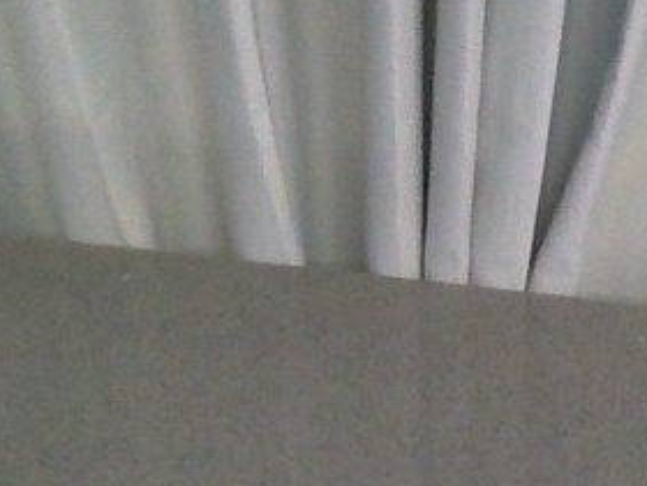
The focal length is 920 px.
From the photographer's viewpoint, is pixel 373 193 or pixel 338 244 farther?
pixel 338 244

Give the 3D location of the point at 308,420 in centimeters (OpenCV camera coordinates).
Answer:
(-0.8, 9.8, 50.7)

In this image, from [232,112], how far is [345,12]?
0.099m

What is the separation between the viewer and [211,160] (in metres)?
0.663

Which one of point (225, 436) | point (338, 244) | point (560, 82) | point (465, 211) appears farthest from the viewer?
point (338, 244)

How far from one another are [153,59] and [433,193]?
0.209 meters

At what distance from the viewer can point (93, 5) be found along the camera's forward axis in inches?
24.82

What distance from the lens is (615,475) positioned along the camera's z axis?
44.9cm

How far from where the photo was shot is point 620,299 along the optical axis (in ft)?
1.977

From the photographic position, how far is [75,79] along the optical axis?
64.8 cm

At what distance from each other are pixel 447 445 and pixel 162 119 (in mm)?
320

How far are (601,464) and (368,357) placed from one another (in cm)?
15.9

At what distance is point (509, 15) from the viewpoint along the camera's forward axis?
1.674 feet

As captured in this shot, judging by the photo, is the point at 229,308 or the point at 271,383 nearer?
the point at 271,383

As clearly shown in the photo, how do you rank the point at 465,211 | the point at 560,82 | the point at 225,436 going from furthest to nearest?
the point at 465,211
the point at 560,82
the point at 225,436

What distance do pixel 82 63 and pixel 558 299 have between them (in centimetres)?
35.4

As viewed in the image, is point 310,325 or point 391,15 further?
point 310,325

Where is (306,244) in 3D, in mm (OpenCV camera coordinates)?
(-11, 2, 671)

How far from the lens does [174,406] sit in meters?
0.529

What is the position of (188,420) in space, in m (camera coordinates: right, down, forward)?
(-0.075, 0.099, 0.515)

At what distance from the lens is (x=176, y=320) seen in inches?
24.07

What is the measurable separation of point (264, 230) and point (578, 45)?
252 millimetres

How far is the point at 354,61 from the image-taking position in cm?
58.2
